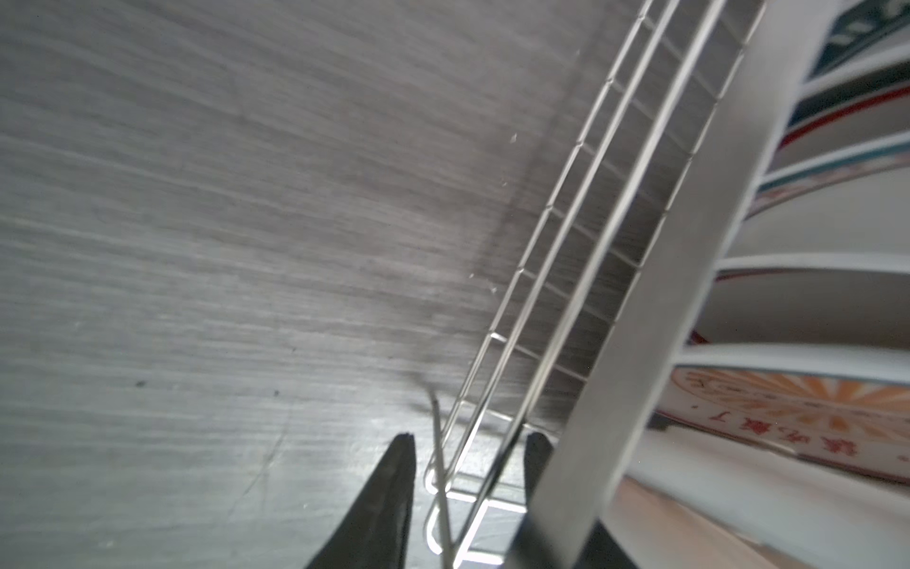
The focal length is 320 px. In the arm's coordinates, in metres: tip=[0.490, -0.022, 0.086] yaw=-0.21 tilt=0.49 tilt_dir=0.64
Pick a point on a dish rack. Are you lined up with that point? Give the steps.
Dish rack: at (564, 502)
Going straight down, the gripper lands at: (416, 364)
Offset right in the image ≈ 0.006 m
Offset up in the image ≈ 0.016 m, ignoring height (the point only appears below the landing spot because of the viewpoint)
Image right, in the arm's axes = (cos(yaw), sin(yaw)) = (cos(-0.21), sin(-0.21)) = (0.978, -0.208)
Image up, in the arm's axes = (-sin(yaw), cos(yaw)) = (0.208, 0.978)
Move = offset right × image right + offset up × image up = 0.006 × (0.978, -0.208) + 0.016 × (0.208, 0.978) = (0.009, 0.014) m
Goal = tip + move = (0.490, -0.022) + (0.009, 0.014) = (0.499, -0.008) m
Length of the move = √(0.009² + 0.014²) = 0.017 m
Lined up (within 0.02 m)? 0.017 < 0.02, so yes
